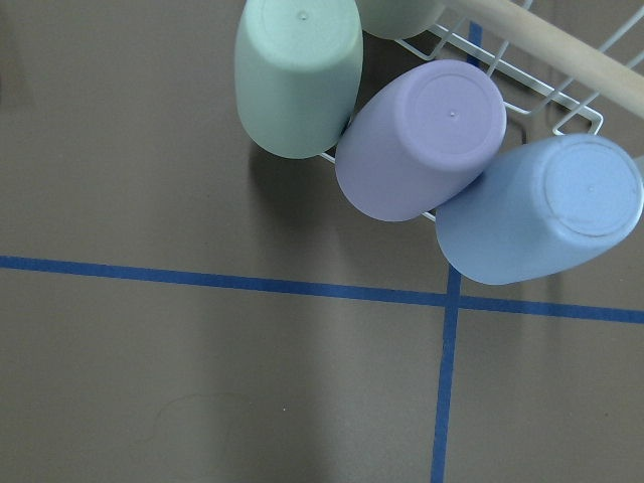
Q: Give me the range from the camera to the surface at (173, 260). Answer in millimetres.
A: 375 millimetres
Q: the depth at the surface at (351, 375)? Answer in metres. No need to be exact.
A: 0.37 metres
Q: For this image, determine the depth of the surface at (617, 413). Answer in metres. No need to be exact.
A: 0.36 metres
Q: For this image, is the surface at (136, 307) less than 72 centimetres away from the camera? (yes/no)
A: yes
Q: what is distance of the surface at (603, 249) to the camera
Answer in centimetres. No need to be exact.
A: 20 centimetres
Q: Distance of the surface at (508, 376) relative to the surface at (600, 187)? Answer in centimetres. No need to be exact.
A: 20 centimetres
